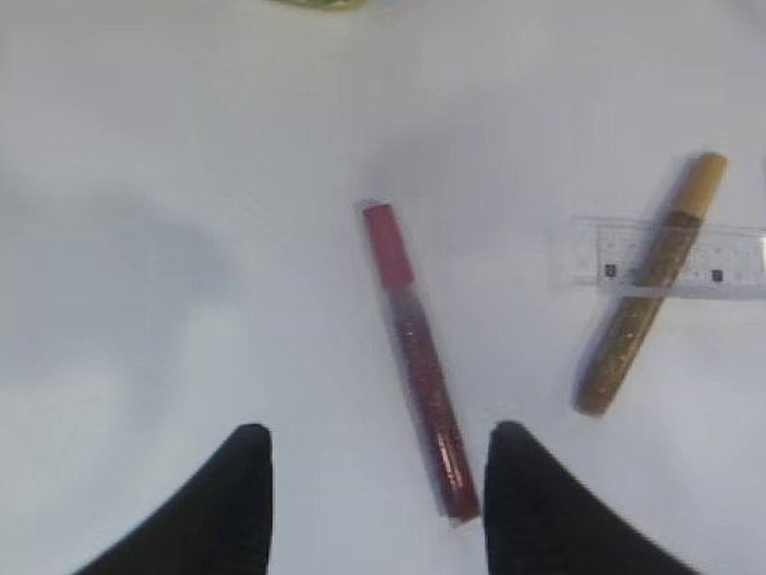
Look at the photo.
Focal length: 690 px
Tell me whether the red glue stick is left or right of the end effector. Right.
